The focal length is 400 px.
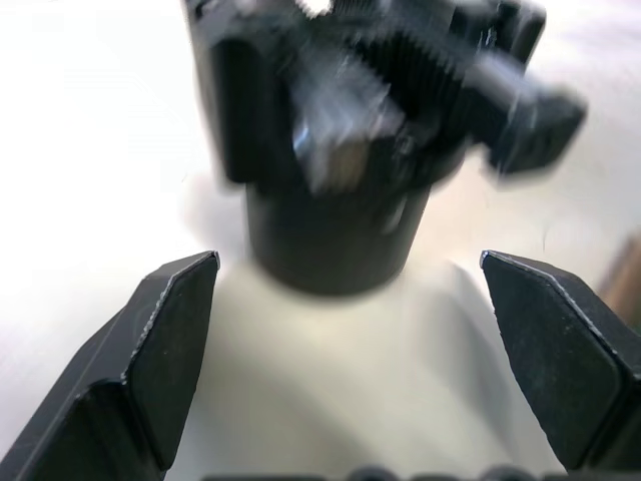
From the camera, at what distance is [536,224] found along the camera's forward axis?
0.424 ft

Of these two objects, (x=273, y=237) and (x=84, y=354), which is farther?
(x=273, y=237)

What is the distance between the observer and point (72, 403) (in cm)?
5.4

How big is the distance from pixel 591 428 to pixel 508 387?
32mm

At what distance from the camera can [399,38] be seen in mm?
64

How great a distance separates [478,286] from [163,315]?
0.085 m

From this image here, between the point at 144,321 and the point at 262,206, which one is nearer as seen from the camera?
the point at 144,321

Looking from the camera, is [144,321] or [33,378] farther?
[33,378]

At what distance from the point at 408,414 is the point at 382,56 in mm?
75

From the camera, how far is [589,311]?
0.220ft

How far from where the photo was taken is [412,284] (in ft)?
0.369

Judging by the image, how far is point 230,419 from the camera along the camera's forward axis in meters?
0.086

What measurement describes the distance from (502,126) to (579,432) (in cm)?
5.3

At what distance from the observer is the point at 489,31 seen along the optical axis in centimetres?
6.5

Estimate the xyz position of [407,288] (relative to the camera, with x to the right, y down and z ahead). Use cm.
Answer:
(2.4, 1.4, 11.2)

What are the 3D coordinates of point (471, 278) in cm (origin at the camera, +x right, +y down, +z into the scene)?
(4.4, 1.2, 11.4)

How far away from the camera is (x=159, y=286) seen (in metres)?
0.073

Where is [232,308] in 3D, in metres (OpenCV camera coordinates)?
(-0.023, 0.019, 0.104)

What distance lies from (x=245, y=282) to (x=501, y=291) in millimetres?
65

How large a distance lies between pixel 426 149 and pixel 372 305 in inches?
2.04

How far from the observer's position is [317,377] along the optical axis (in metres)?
0.094
